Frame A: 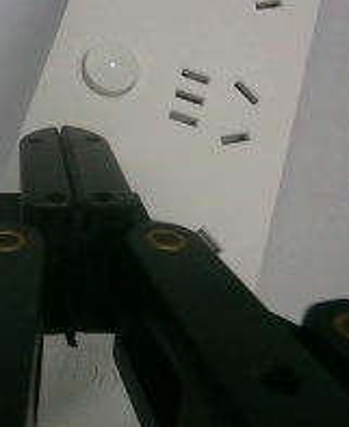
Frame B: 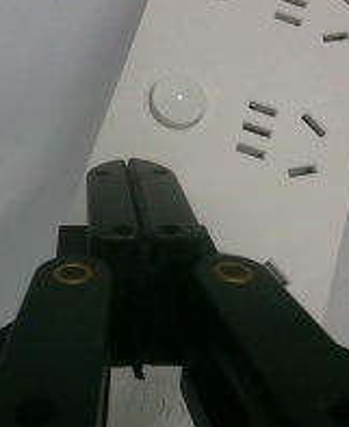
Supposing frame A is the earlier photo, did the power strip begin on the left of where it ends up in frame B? Yes
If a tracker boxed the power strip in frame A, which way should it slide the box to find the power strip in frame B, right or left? Right
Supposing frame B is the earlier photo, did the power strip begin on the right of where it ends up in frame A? Yes
